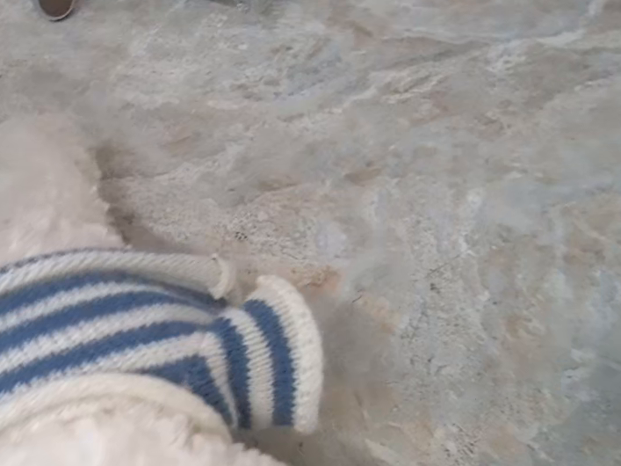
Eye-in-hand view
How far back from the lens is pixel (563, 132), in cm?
roughly 35 cm
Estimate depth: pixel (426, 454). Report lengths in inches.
roughly 10 in
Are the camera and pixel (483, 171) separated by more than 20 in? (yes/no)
no
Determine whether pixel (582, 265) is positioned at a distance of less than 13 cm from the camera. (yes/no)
no
